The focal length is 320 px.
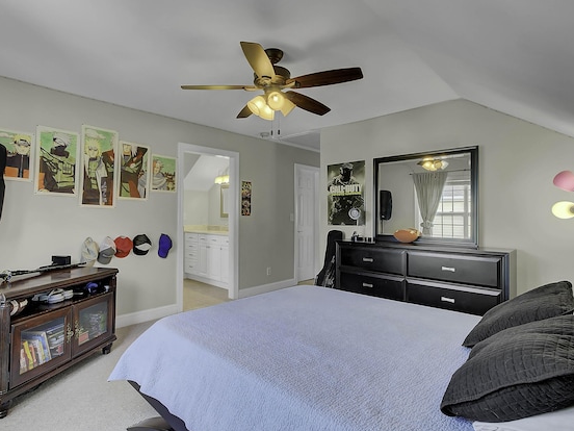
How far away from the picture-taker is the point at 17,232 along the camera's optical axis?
2814 millimetres

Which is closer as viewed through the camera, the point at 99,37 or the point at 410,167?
the point at 99,37

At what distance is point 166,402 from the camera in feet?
4.55

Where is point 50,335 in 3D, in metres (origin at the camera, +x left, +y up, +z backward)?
(1.72, -0.87, -2.27)

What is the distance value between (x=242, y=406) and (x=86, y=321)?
6.99 feet

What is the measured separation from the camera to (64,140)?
123 inches

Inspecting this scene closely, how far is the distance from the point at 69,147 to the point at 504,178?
423 centimetres

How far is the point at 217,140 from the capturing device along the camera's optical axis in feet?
14.7

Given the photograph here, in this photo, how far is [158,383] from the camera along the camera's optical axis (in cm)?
148

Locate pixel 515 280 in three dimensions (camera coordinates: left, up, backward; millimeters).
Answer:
(-2068, -590, -3045)

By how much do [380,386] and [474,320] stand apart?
1112 millimetres

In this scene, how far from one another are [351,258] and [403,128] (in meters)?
1.60

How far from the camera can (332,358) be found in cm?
135

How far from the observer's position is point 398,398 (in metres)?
1.06

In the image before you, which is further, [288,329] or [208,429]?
[288,329]

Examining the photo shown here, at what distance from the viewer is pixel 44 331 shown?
7.33 feet

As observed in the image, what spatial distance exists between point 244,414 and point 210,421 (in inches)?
6.9

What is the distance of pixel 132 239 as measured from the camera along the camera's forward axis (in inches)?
142

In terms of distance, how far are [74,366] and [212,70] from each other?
2675 mm

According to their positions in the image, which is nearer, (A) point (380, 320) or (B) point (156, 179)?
(A) point (380, 320)

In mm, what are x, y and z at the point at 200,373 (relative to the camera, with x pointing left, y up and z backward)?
(362, -653, -1331)

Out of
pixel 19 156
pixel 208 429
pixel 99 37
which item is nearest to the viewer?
pixel 208 429

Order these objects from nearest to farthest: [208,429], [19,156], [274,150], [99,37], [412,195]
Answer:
1. [208,429]
2. [99,37]
3. [19,156]
4. [412,195]
5. [274,150]
